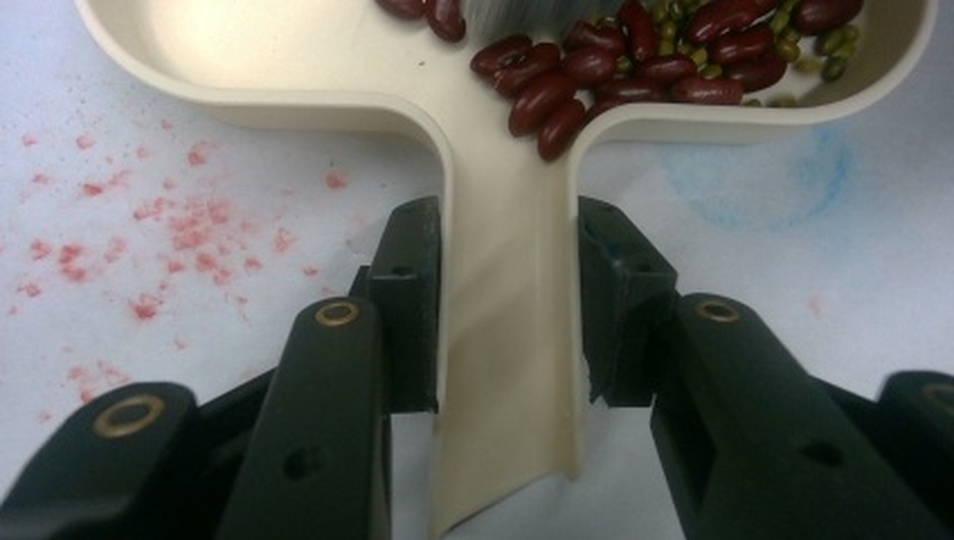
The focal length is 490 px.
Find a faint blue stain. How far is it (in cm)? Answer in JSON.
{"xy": [763, 185], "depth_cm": 11.3}
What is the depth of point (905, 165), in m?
0.11
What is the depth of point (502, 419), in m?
0.10
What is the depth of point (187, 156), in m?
0.11
